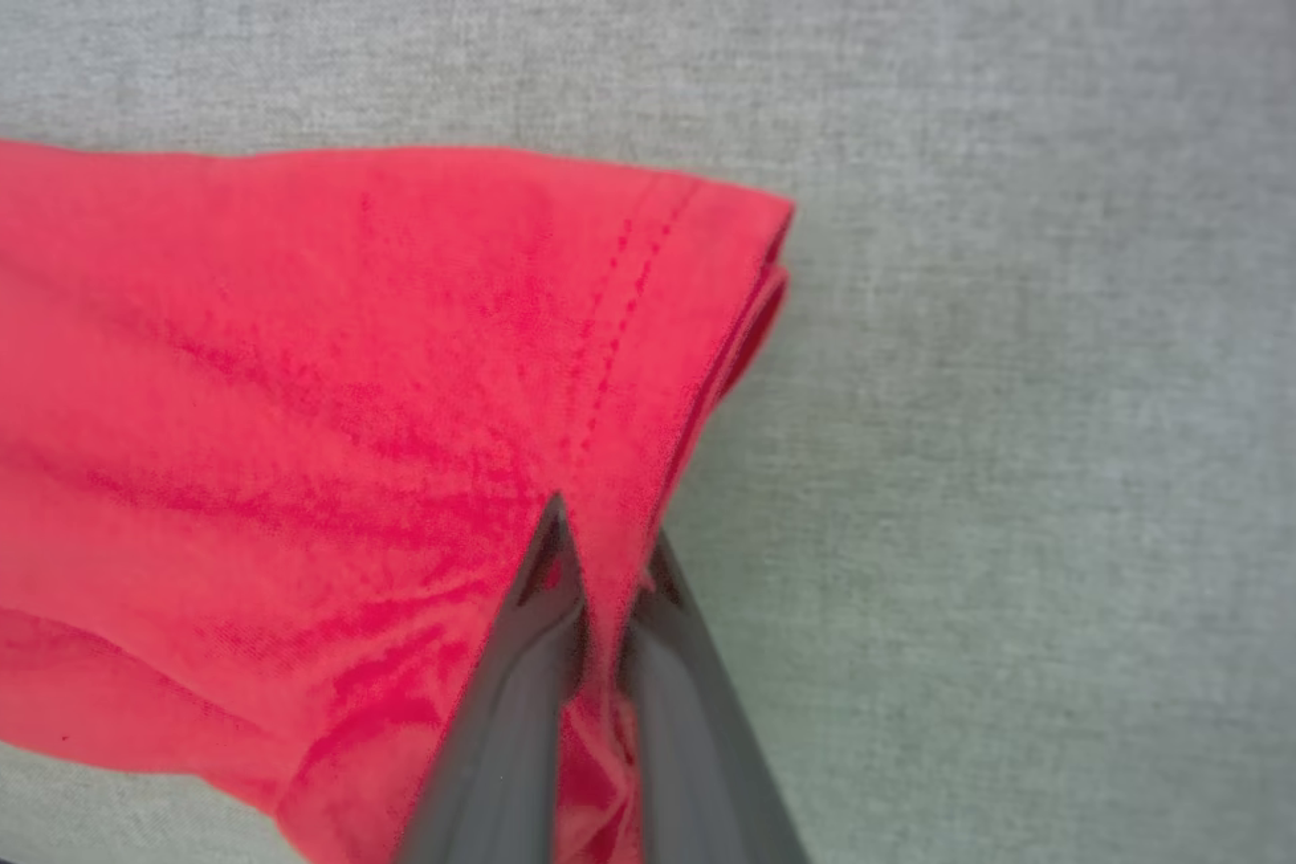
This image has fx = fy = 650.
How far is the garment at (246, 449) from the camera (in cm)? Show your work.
Real size ~ 13.7 cm
Edges: (220, 786), (270, 155)
Apparent size = sqrt((270 - 220)**2 + (786 - 155)**2) = 633 px
Depth = focal length * real size / apparent size = 650 * 13.7 / 633 = 14.1 cm
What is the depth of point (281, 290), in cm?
12.0
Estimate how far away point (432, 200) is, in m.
0.112
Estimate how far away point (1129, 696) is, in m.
0.106
